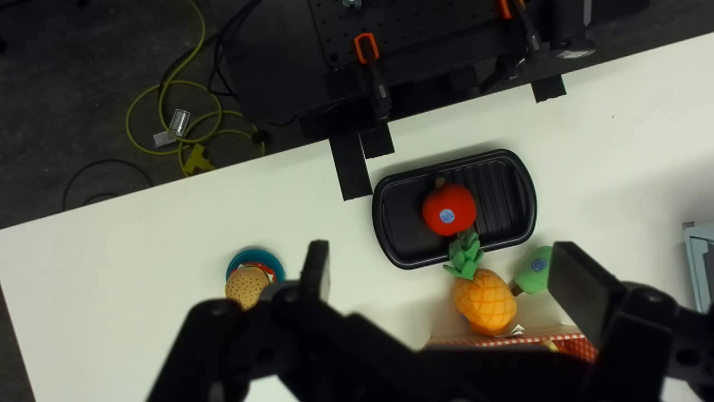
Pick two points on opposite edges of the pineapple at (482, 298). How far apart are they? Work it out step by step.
True size: about 14.7 cm
Opposite edges: (450, 244), (502, 331)
Size in pixels = sqrt((502 - 450)^2 + (331 - 244)^2) = 101 px
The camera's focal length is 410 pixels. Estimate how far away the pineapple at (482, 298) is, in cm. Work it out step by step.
Distance from the camera = focal length * true size / size in pixels = 410 * 14.7 / 101 = 59.7 cm
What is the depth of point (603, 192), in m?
0.663
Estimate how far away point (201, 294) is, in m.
0.690
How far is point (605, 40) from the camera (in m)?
1.447
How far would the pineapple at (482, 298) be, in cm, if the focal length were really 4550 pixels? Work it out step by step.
Distance from the camera = focal length * true size / size in pixels = 4550 * 14.7 / 101 = 662.2 cm
